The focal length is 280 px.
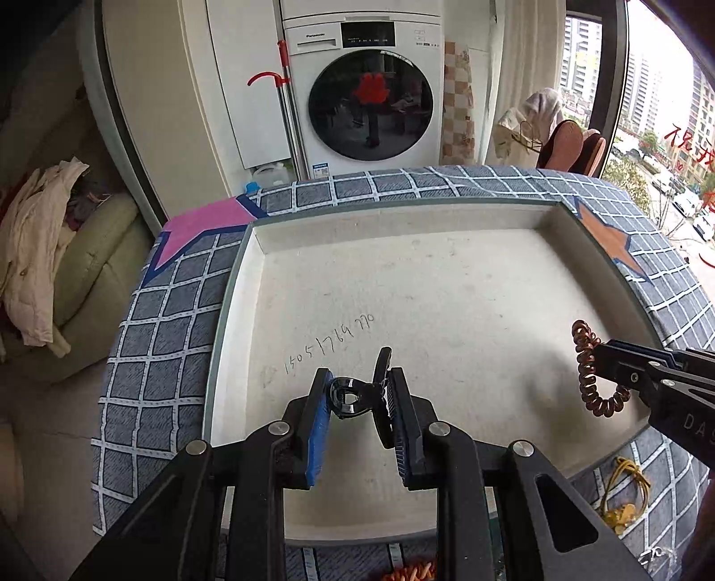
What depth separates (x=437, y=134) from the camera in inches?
39.80

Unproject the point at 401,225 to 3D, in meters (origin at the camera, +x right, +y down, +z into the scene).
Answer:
(0.033, -0.065, 0.218)

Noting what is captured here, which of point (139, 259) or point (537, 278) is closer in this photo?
point (537, 278)

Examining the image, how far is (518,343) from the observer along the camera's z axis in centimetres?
15.7

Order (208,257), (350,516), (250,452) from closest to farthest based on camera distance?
(250,452)
(350,516)
(208,257)

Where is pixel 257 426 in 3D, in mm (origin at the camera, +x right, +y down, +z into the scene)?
(-58, 68, 138)

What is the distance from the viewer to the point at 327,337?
0.560 ft

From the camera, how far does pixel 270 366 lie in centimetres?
16.2

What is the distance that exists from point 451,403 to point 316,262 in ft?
0.469

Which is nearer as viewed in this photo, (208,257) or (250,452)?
(250,452)

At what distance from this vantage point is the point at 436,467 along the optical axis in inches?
2.48

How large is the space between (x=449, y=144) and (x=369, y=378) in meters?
1.302

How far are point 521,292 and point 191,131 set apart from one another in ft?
2.891

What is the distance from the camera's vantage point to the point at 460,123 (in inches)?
39.59

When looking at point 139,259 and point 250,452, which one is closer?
point 250,452

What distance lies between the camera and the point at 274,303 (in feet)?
0.629

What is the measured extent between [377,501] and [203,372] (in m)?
0.135

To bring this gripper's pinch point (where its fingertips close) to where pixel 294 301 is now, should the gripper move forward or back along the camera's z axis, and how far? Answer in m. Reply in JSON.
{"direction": "forward", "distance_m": 0.061}

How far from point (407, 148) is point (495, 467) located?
1222mm

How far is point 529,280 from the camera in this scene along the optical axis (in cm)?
18.9

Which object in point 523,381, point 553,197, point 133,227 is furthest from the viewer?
point 133,227

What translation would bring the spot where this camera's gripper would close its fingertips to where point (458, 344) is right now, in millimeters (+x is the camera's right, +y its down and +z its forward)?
(60, -11, 30)

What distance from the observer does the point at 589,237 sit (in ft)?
0.576

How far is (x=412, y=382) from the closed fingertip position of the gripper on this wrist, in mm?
36

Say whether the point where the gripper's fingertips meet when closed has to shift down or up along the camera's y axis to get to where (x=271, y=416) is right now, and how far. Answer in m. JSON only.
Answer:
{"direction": "down", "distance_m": 0.028}

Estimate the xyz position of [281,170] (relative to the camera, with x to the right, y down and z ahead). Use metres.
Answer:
(-0.335, -0.576, 1.042)

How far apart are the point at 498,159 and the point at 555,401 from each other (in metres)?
0.962
